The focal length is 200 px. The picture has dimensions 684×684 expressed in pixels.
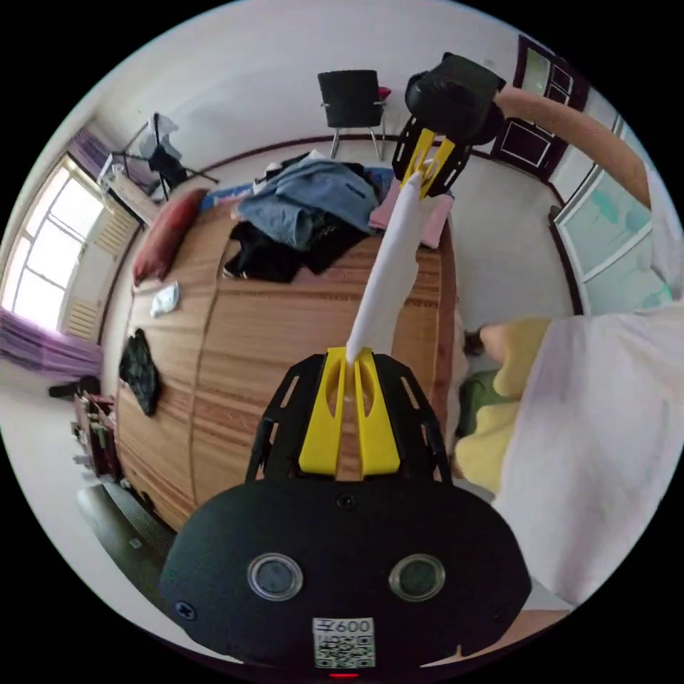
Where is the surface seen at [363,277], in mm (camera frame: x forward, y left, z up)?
(815, -71, 299)

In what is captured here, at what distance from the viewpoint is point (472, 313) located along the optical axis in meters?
1.32

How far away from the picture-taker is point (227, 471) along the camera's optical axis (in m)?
0.76

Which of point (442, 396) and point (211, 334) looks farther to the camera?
point (211, 334)

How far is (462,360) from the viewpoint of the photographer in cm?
71.9

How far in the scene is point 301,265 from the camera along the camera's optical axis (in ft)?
2.75

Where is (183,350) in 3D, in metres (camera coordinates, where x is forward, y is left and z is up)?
(0.884, 0.890, -0.014)

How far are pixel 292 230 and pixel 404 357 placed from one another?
0.64 metres

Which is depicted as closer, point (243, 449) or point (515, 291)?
point (243, 449)

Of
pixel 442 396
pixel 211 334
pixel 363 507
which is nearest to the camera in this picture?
pixel 363 507

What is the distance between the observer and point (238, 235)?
78.0cm

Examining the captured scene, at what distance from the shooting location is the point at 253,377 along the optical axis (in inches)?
32.21

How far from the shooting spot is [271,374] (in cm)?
81.4

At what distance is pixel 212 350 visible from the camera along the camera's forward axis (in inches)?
33.71

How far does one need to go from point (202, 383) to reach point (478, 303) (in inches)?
73.39

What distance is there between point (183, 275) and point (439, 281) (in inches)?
56.20

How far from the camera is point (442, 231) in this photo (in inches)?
31.44

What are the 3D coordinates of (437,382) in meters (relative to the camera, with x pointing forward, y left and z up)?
(0.664, -0.326, -0.120)

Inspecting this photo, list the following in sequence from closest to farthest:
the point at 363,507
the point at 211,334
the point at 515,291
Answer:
the point at 363,507
the point at 211,334
the point at 515,291

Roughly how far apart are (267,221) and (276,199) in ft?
0.40

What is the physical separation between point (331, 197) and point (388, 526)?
3.113 ft

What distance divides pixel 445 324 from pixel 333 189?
72.3 centimetres
